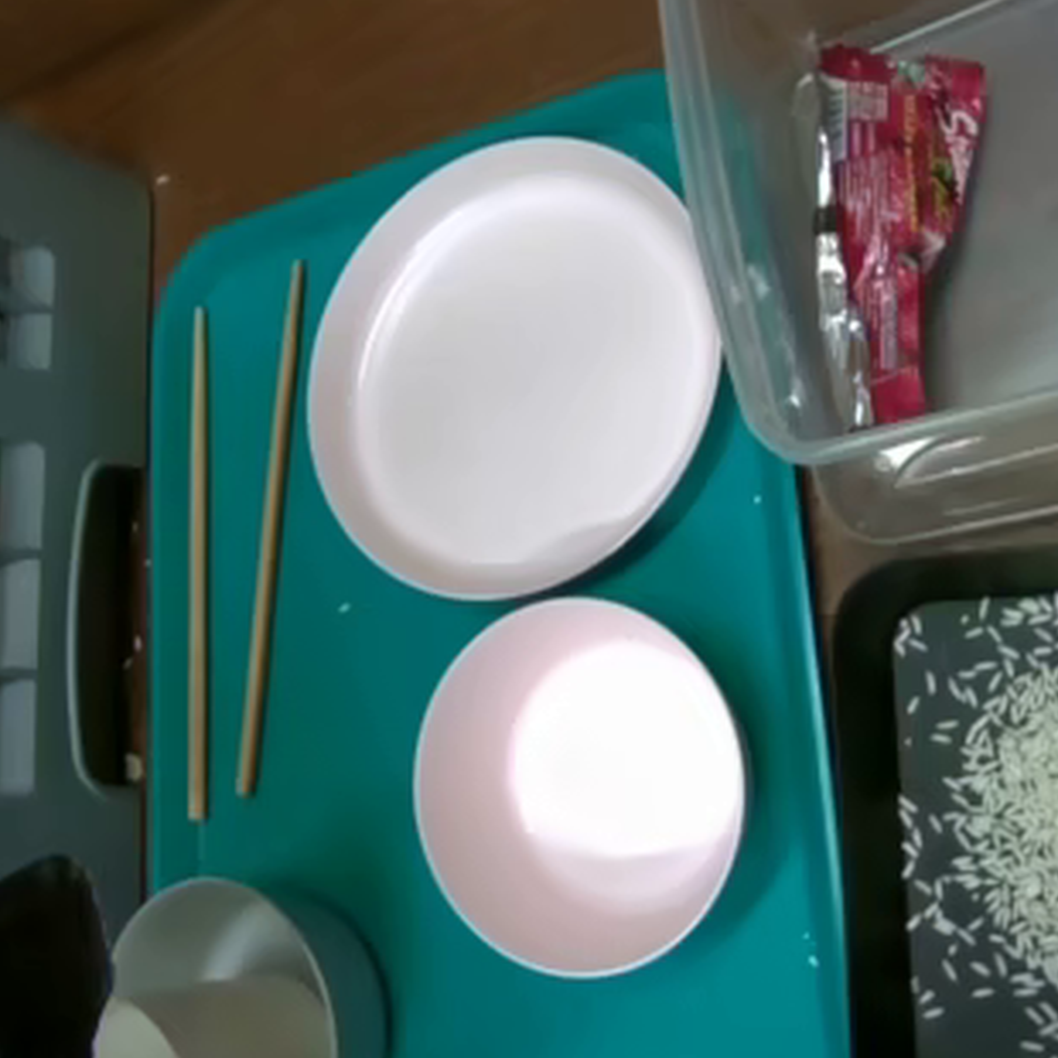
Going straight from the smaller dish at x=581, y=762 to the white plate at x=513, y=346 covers 16.8 centimeters.
